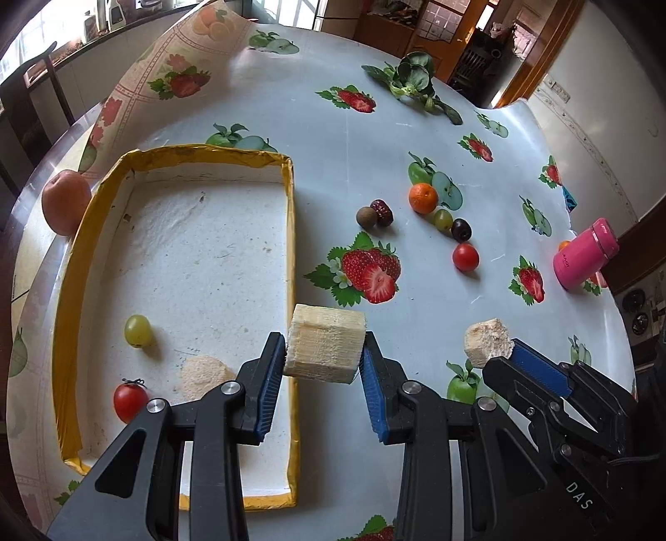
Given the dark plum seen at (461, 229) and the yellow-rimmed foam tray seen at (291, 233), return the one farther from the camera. The dark plum
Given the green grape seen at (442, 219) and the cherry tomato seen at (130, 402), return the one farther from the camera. The green grape
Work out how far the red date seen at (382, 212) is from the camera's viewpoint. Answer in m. 0.248m
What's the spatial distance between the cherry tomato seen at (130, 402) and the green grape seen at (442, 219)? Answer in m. 0.343m
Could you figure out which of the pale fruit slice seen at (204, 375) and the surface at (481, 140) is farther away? The surface at (481, 140)
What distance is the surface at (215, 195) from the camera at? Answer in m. 0.235m
